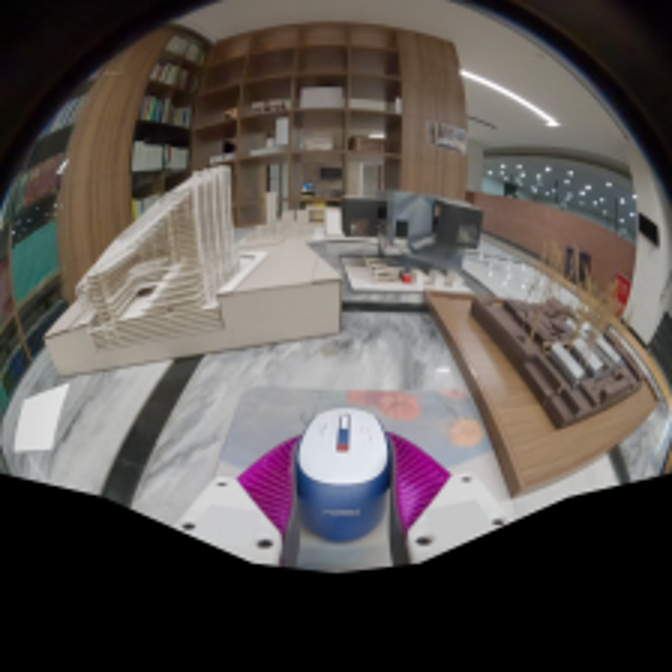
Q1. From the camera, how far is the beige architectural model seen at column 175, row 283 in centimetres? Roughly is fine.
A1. 28

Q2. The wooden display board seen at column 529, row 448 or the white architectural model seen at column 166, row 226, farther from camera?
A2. white architectural model

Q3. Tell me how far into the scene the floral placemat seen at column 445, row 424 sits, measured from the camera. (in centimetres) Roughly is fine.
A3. 25

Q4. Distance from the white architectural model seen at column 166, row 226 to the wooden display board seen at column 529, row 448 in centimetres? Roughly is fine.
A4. 57

